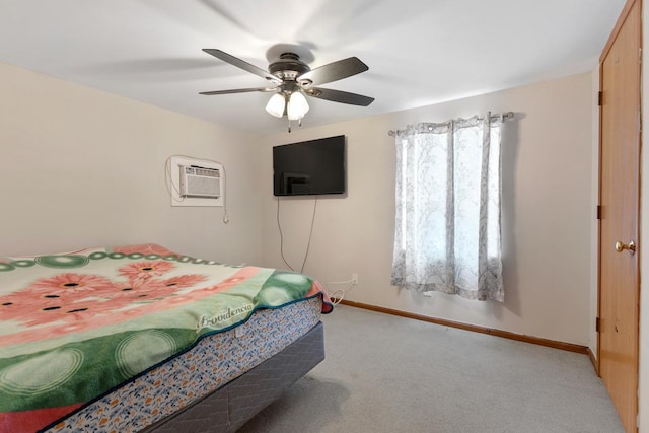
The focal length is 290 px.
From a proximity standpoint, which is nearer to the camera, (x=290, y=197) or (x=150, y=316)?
(x=150, y=316)

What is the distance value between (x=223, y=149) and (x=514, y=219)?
320 cm

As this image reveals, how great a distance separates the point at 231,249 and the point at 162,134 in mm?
1545

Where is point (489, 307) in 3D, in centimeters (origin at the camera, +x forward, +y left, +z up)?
(261, -149, -82)

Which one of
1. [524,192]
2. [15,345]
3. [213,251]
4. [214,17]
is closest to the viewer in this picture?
[15,345]

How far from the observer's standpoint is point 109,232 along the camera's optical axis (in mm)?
2586

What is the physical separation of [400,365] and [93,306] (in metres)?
1.94

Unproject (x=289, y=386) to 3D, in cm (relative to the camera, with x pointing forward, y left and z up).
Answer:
(159, 19, -94)

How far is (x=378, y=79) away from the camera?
7.63 ft

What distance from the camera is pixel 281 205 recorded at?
3936 mm

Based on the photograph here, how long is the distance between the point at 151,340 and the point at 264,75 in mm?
1569

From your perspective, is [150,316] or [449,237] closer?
[150,316]

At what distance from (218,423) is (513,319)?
8.05 feet

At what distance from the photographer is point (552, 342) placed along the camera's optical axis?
2.34 meters

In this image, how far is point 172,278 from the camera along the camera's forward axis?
6.49ft

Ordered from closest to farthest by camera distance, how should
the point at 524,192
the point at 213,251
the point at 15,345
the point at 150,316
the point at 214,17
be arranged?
the point at 15,345 < the point at 150,316 < the point at 214,17 < the point at 524,192 < the point at 213,251

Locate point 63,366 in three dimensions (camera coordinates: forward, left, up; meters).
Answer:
(0.83, 0.75, -0.43)

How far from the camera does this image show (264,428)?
1507 mm

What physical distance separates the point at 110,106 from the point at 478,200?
11.1 feet

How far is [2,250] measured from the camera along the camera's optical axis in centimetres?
205

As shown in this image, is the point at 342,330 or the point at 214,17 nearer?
the point at 214,17

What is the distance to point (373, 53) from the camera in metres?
1.94

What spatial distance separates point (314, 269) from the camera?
369 cm
